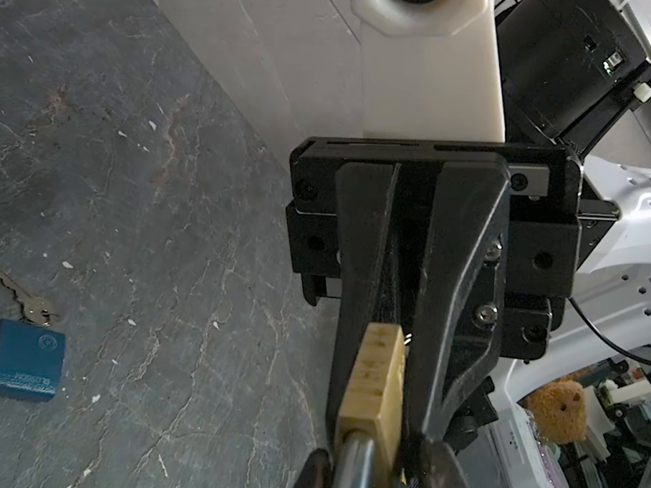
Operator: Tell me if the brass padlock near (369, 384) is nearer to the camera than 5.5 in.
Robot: yep
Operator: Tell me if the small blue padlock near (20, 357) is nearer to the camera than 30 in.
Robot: yep
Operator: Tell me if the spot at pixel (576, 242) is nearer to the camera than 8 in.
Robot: yep
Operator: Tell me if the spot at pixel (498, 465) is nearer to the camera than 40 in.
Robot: yep
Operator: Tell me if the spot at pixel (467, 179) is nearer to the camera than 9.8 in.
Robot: yep
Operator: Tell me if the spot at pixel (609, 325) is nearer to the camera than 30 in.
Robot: yep
